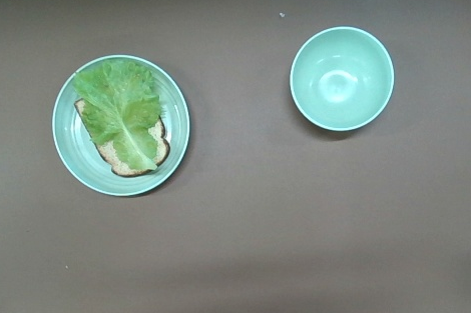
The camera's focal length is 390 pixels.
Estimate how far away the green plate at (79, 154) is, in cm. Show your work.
Physical size: about 19.8 cm
Edge pixels: (52, 125), (189, 125)
Apparent size = 189 - 52 = 137 px
Depth = focal length * physical size / apparent size = 390 * 19.8 / 137 = 56.4 cm
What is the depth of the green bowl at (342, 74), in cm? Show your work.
Physical size: about 13.4 cm
Edge pixels: (341, 26), (341, 130)
Apparent size = 130 - 26 = 104 px
Depth = focal length * physical size / apparent size = 390 * 13.4 / 104 = 50.2 cm
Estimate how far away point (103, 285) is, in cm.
59.6
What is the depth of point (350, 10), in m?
0.549
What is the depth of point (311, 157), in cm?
56.7
